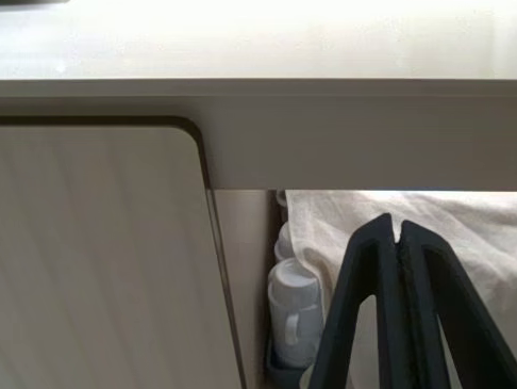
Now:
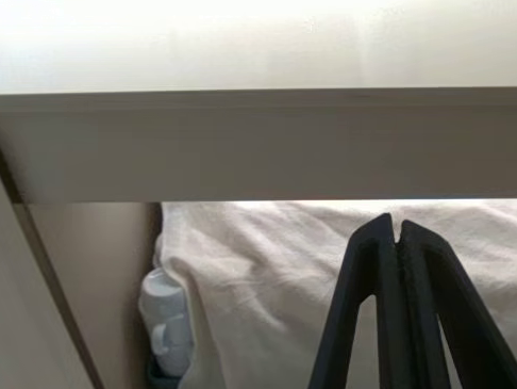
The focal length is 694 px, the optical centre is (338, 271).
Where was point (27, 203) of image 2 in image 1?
[214, 188]
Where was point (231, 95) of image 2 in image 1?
[453, 83]
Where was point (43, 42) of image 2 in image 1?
[238, 27]
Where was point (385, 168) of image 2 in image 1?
out of view
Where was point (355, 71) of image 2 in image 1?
out of view
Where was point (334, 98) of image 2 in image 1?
out of view
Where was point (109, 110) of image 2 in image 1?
[326, 96]
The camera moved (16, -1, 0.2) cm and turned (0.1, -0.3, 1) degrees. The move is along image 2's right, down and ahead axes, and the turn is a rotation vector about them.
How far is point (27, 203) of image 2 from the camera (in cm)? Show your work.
Same point in image 1: (214, 188)
Lens distortion: small
Without the rotation = (214, 188) rotated by (-0.1, 0.3, -1) degrees = (216, 191)
Disparity in x = 216 - 27 = 189 px
Pixels from centre = 216 - 338 = -122 px
Depth = (focal length × move right - pixels from centre × move ahead) / disparity = (694 × 16 - (-122) × 0.2) / 189 = (11104 - (-24.4)) / 189 = 11128.4 / 189 = 58.9 cm
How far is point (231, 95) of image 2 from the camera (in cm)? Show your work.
Same point in image 1: (453, 83)
Lens distortion: small
Without the rotation = (453, 83) rotated by (-0.1, 0.3, -1) degrees = (453, 82)
Disparity in x = 453 - 231 = 222 px
Pixels from centre = 453 - 338 = 115 px
Depth = (focal length × move right - pixels from centre × move ahead) / disparity = (694 × 16 - 115 × 0.2) / 222 = (11104 - 23) / 222 = 11081 / 222 = 49.9 cm
